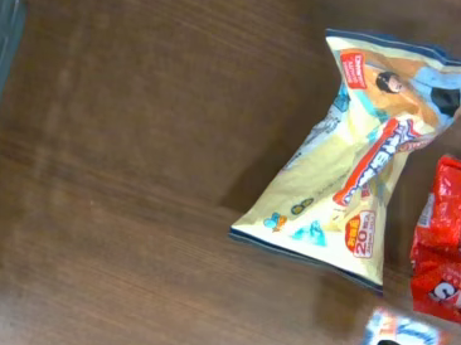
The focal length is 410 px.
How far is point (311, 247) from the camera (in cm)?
32.5
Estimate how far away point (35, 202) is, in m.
0.373
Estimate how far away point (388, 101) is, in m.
0.286
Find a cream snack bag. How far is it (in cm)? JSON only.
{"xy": [315, 218], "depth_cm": 31.5}
